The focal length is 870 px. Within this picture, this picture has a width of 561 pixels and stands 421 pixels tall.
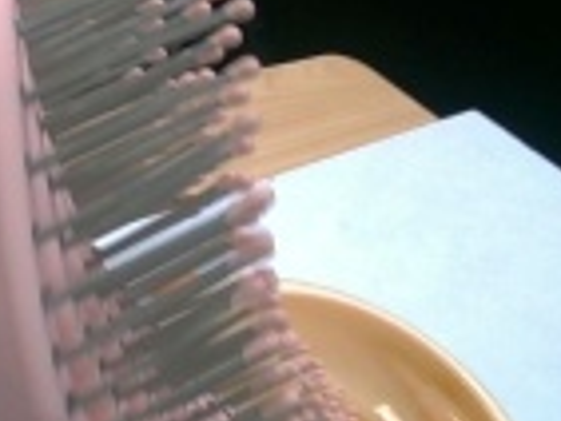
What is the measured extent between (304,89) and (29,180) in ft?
1.571

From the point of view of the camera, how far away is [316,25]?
1467 millimetres

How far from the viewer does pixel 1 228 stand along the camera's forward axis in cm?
6.6

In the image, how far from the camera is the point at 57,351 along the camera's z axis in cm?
7.0

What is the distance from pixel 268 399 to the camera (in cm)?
9.6

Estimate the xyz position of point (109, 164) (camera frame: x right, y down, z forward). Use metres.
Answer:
(-0.015, -0.004, 0.075)

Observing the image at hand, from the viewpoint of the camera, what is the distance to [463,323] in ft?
1.252

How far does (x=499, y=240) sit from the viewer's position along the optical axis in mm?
444

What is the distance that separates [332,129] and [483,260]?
12.7cm

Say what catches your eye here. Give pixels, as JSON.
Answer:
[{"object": "hairbrush", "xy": [109, 260]}]

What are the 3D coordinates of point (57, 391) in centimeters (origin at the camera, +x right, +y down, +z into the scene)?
(-1.8, 1.5, 7.0)

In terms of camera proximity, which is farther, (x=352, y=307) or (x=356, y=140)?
(x=356, y=140)

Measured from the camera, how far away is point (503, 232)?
0.450 meters

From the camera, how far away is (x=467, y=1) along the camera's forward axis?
1269 mm

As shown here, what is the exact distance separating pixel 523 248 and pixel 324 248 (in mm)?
117

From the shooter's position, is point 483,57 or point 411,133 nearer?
point 411,133

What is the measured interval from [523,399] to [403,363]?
173mm
